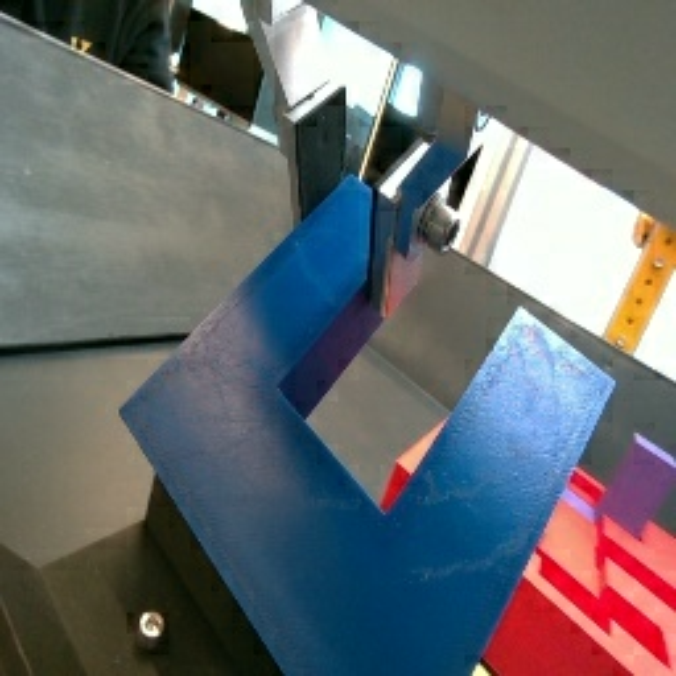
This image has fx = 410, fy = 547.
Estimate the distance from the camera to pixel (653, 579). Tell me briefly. The z-distance from the camera to pixel (653, 579) is 12.2 inches.
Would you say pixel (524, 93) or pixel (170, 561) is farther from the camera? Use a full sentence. Of pixel (524, 93) and pixel (170, 561), the camera is farther from pixel (170, 561).
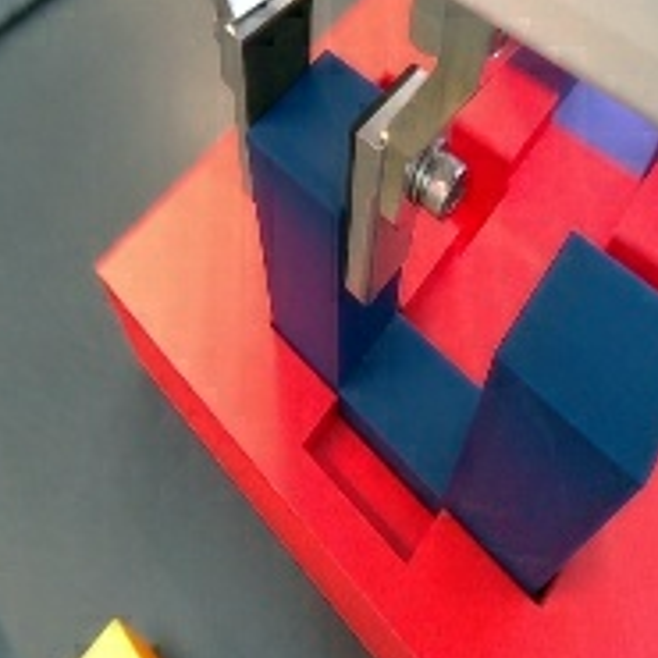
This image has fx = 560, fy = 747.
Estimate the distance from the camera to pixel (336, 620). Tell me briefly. The z-distance from the camera to pixel (336, 620) is 8.0 inches.
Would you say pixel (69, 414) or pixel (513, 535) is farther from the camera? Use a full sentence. Of pixel (69, 414) and pixel (513, 535), the camera is farther from pixel (69, 414).
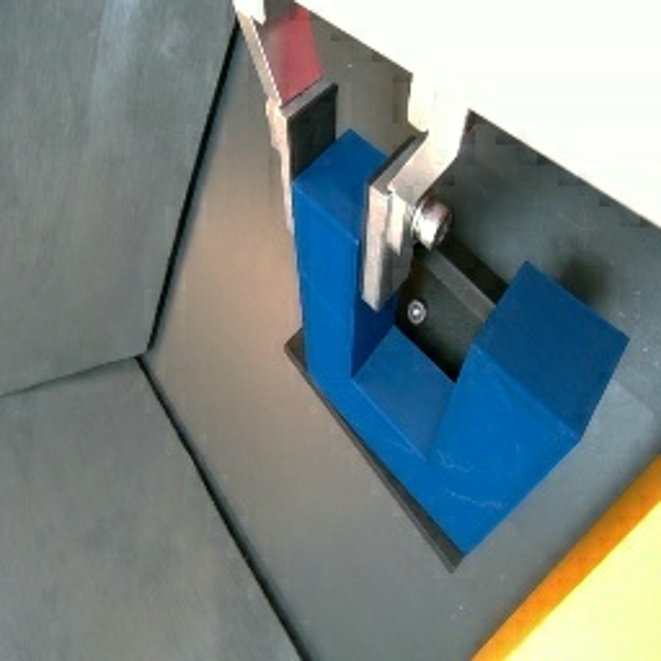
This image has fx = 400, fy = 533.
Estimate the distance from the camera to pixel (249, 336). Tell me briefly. The z-distance from the camera to pixel (249, 336) is 11.7 inches.
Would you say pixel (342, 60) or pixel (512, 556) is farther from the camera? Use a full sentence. Of pixel (342, 60) and pixel (512, 556), the camera is farther from pixel (342, 60).
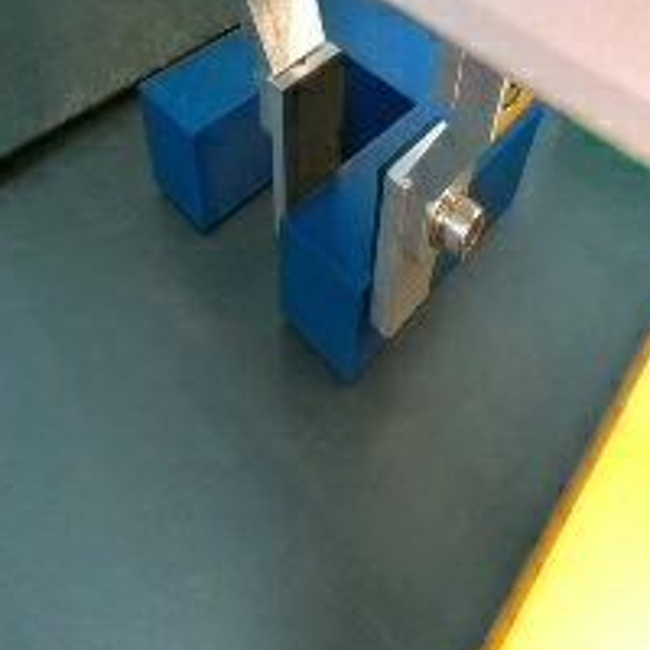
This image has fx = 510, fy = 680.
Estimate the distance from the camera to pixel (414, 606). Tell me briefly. The z-distance from the camera to pixel (414, 606) is 4.9 inches.
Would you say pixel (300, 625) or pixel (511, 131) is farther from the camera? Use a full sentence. Of pixel (300, 625) and pixel (511, 131), the camera is farther from pixel (511, 131).
